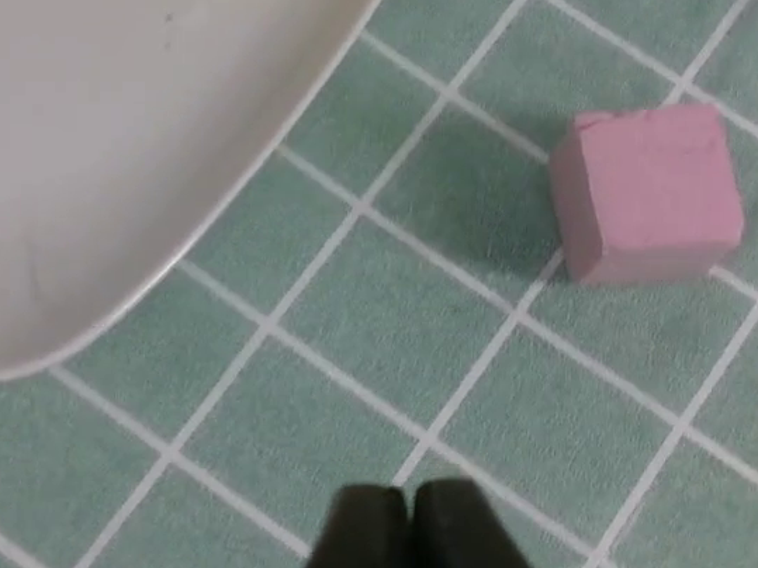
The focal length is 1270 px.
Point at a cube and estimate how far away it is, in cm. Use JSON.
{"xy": [640, 162], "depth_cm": 29.7}
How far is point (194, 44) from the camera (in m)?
0.331
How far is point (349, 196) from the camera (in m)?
0.329
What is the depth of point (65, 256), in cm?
31.2
